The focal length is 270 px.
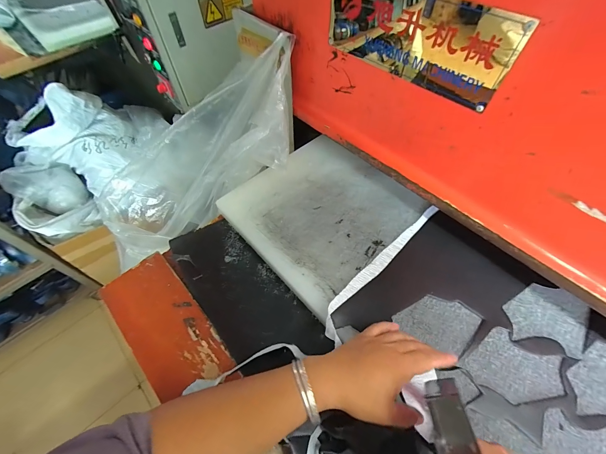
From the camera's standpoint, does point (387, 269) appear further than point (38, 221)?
No

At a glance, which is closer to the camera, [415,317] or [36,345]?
[415,317]

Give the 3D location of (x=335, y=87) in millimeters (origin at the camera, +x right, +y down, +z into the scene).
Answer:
(63, -265, 508)

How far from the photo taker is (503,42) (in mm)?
295

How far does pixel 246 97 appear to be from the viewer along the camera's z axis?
537 mm

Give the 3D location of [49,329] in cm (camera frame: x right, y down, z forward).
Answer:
(-116.5, 47.4, 123.1)

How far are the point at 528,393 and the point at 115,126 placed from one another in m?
1.44

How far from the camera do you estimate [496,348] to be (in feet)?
1.28

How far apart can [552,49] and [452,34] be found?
10.4cm

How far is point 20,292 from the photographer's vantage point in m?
1.08

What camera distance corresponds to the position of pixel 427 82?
37.8 cm

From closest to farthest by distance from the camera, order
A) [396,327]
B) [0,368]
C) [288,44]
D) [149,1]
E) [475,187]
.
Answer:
[396,327]
[475,187]
[288,44]
[149,1]
[0,368]

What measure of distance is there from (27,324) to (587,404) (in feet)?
5.76

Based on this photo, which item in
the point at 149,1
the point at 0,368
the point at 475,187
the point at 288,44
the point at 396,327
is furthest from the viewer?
the point at 0,368

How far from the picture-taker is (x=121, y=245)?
24.90 inches

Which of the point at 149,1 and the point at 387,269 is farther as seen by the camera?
the point at 149,1

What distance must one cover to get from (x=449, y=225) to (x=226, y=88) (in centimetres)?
51.1

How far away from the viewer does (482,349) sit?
0.39 m

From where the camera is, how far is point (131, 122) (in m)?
1.14

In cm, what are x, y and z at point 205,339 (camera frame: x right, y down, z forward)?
(-15.1, 17.6, 41.6)

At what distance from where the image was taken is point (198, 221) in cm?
63.6

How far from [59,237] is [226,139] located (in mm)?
871

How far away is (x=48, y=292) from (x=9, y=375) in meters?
0.39
